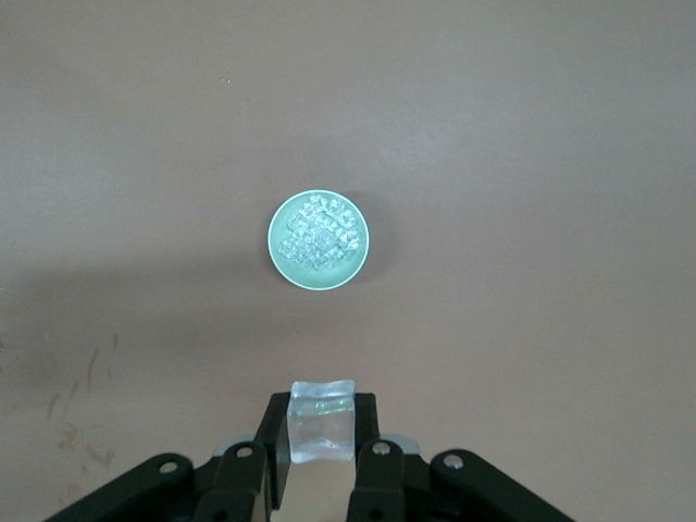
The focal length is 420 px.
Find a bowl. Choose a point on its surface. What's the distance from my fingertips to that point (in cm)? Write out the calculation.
Where the fingertips would meet: pixel (322, 416), depth: about 16.4 cm
Bowl: pixel (281, 262), depth: about 57.7 cm
Forward = object depth - fingertip depth = 57.7 - 16.4 = 41.3 cm
Right of the fingertips: about -8.4 cm
Down from the fingertips: about -6.0 cm
Distance = sqrt(forward^2 + right^2 + down^2) = sqrt(41.3^2 + (-8.4)^2 + (-6.0)^2) = 42.6 cm
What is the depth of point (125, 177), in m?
0.60
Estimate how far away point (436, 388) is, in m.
0.65
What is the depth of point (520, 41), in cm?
56.2
